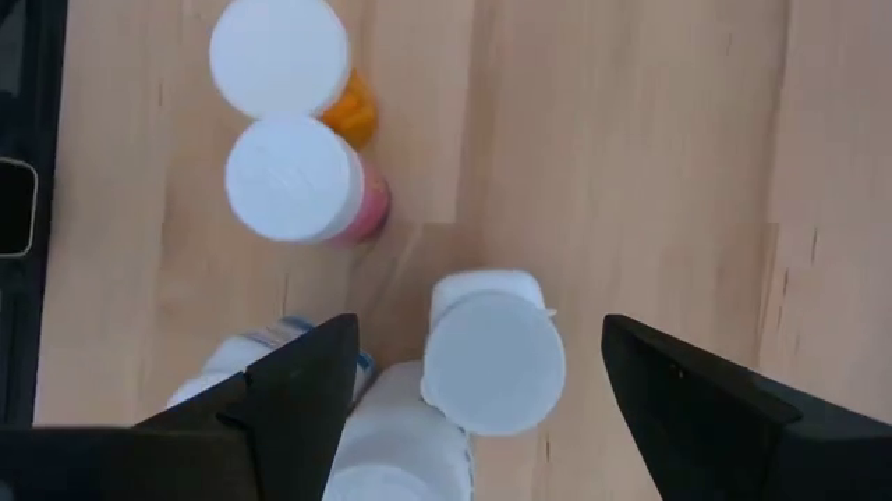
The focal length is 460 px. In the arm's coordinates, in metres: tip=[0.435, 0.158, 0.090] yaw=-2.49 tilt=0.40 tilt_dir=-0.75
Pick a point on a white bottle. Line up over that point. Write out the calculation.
White bottle: pixel (252, 345)
Going straight down, the gripper lands at: (485, 323)
Gap right in the image ≈ -0.078 m
Gap up in the image ≈ -0.011 m
Image right, in the arm's axes = (cos(yaw), sin(yaw)) = (cos(-2.49), sin(-2.49)) = (-0.795, -0.606)
Image up, in the arm's axes = (-sin(yaw), cos(yaw)) = (0.606, -0.795)
Move = gap right · image right + gap up · image up = -0.078 · (-0.795, -0.606) + (-0.011) · (0.606, -0.795) = (0.055, 0.056) m
Goal = tip + move = (0.435, 0.158) + (0.055, 0.056) = (0.490, 0.214) m
Length of the move = √(0.055² + 0.056²) = 0.078 m
Lined up before the move (within 0.02 m)? 0.078 ≥ 0.02, so no
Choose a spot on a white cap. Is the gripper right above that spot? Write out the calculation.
White cap: pixel (280, 43)
Going straight down, the gripper lands at: (485, 323)
Gap right in the image ≈ -0.066 m
Gap up in the image ≈ 0.087 m
Image right, in the arm's axes = (cos(yaw), sin(yaw)) = (cos(-2.49), sin(-2.49)) = (-0.795, -0.606)
Image up, in the arm's axes = (-sin(yaw), cos(yaw)) = (0.606, -0.795)
Move = gap right · image right + gap up · image up = -0.066 · (-0.795, -0.606) + 0.087 · (0.606, -0.795) = (0.105, -0.029) m
Goal = tip + move = (0.435, 0.158) + (0.105, -0.029) = (0.540, 0.129) m
Length of the move = √(0.105² + (-0.029)²) = 0.109 m
Lined up (within 0.02 m)? 0.109 ≥ 0.02, so no
